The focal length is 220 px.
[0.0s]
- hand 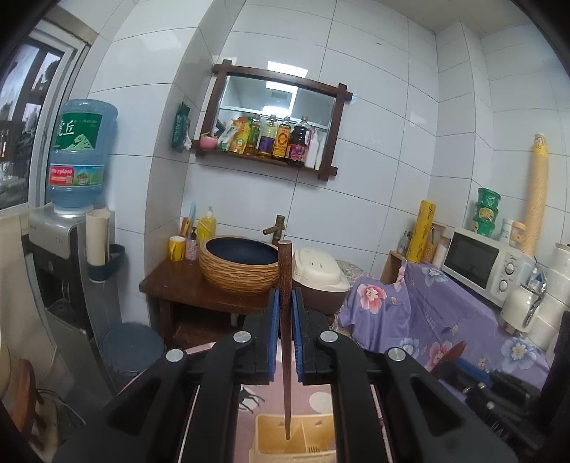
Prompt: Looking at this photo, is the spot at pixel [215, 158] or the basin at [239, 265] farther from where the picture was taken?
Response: The spot at pixel [215, 158]

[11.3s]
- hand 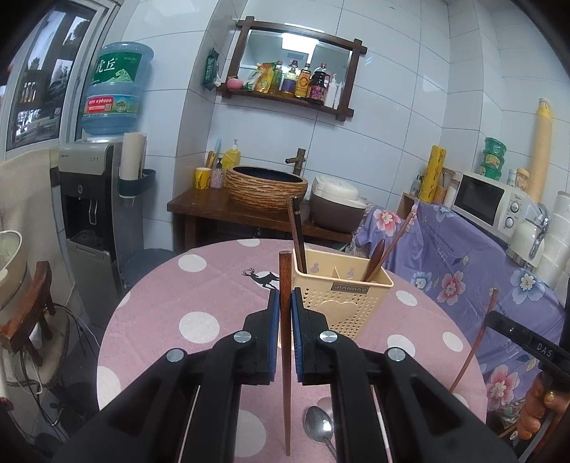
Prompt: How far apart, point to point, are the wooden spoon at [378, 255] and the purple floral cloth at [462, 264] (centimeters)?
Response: Approx. 74.3 centimeters

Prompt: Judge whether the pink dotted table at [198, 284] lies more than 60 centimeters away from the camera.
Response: No

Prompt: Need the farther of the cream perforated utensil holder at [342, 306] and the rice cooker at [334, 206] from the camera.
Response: The rice cooker

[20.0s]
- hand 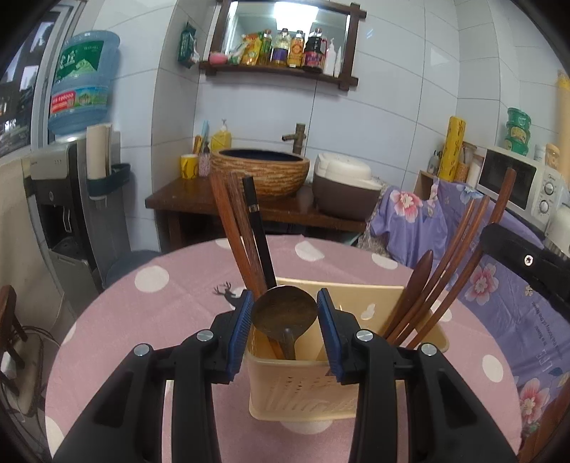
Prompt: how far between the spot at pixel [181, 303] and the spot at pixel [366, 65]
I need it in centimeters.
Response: Approx. 124.6 centimeters

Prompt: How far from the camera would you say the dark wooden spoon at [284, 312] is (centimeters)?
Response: Approx. 11.5 centimeters

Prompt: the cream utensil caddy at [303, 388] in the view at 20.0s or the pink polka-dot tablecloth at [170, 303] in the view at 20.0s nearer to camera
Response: The cream utensil caddy

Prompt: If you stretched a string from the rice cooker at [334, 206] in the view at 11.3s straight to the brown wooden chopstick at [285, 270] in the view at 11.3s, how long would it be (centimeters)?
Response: Approx. 74.4 centimeters

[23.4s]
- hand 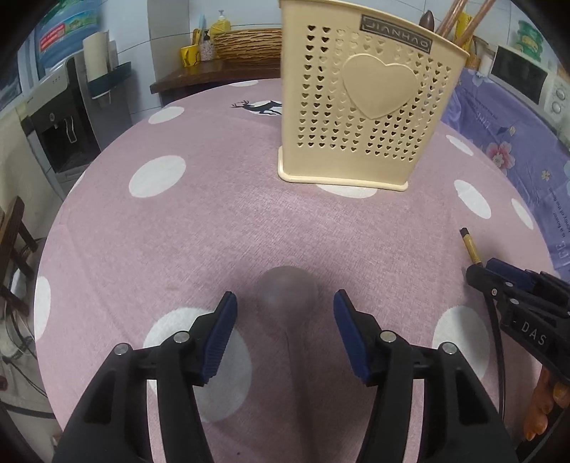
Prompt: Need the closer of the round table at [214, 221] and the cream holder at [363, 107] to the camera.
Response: The cream holder

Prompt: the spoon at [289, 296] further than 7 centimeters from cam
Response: Yes

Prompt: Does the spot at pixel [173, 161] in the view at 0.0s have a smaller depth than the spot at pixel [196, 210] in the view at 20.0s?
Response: No

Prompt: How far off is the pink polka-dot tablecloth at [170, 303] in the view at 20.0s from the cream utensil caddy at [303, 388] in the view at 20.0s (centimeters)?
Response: Approx. 26.3 centimeters

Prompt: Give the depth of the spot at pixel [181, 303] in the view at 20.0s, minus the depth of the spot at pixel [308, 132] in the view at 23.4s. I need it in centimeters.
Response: 15.5 centimeters

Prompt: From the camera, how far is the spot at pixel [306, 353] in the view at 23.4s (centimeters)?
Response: Approx. 11.1 centimeters

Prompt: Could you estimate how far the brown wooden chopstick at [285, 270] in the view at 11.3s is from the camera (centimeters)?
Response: Approx. 11.3 centimeters

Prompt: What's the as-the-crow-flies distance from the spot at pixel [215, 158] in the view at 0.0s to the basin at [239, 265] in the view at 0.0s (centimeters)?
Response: Approx. 63.2 centimeters

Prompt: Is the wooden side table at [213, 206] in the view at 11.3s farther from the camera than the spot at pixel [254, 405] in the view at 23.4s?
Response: Yes

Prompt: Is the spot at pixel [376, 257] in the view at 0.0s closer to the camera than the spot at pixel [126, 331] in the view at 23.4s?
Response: No

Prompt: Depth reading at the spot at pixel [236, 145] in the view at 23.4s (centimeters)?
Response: Approx. 22.7 centimeters

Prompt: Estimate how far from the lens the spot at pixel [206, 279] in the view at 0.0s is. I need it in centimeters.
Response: Approx. 86.0 centimeters

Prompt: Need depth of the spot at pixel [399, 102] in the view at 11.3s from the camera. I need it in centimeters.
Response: Approx. 104.5 centimeters

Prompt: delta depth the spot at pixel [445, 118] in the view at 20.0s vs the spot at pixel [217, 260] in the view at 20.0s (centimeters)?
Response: Approx. 48.5 centimeters

